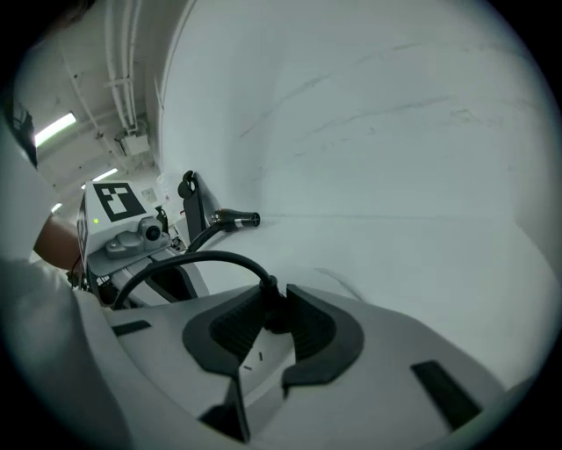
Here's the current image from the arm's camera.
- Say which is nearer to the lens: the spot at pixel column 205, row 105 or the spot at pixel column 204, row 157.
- The spot at pixel column 205, row 105.
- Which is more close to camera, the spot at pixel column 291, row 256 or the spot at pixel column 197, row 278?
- The spot at pixel column 197, row 278.
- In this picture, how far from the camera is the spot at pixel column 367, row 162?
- 21.7 centimeters.
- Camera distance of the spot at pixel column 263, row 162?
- 39.6 centimeters.
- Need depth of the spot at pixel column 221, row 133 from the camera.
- 46.9 centimeters.
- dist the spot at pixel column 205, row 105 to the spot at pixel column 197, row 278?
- 71.9 centimeters.
